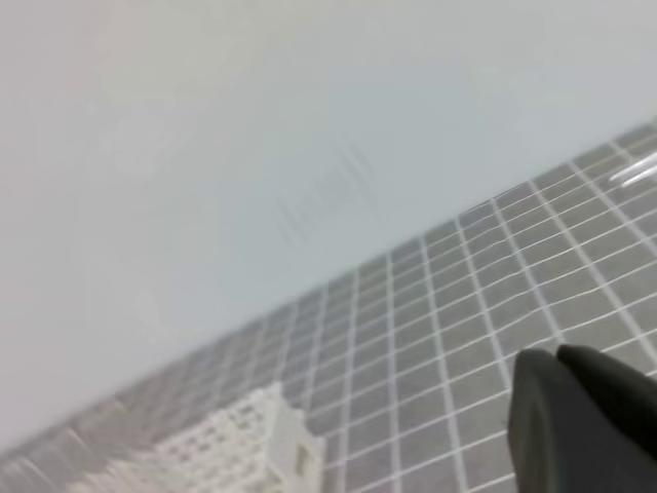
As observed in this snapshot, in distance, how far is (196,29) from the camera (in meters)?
0.68

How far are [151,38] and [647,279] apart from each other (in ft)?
1.81

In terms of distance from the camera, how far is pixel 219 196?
786 mm

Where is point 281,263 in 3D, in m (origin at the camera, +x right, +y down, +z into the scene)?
(-0.046, -0.001, 0.810)

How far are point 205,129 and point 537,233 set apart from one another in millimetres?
397

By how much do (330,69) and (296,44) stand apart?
4.4 cm

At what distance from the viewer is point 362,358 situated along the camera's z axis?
1.794 feet

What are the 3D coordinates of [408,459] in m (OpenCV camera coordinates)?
(0.060, 0.129, 0.414)

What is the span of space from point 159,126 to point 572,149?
0.48 m

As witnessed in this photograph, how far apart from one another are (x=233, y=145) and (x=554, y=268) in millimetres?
398

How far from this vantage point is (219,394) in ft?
2.03

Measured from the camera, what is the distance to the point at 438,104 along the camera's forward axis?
68.3cm

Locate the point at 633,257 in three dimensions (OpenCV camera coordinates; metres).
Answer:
(0.249, -0.006, 0.495)

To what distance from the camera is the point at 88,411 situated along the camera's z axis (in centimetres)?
73.0

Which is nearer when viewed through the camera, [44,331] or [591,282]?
[591,282]

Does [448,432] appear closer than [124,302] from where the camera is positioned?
Yes

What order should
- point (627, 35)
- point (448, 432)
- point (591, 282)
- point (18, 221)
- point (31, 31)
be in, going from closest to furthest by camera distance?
point (448, 432)
point (591, 282)
point (627, 35)
point (31, 31)
point (18, 221)

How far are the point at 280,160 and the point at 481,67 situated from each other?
247mm

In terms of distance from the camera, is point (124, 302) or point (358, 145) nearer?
point (358, 145)

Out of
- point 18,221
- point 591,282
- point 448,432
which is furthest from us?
point 18,221

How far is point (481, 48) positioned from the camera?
0.65 meters

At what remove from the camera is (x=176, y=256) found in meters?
0.83

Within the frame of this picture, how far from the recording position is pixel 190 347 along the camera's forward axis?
0.76m
